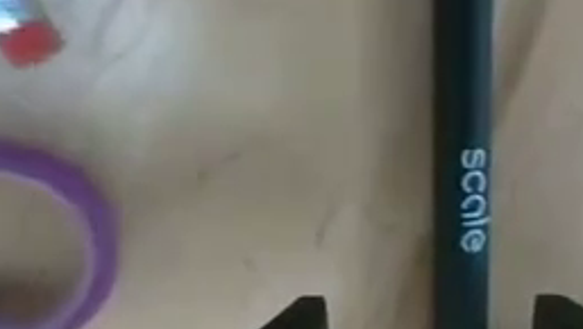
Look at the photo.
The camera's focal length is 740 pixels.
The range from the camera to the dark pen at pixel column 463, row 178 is 123 mm.
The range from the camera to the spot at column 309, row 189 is 131 mm.
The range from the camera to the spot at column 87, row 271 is 131 mm.
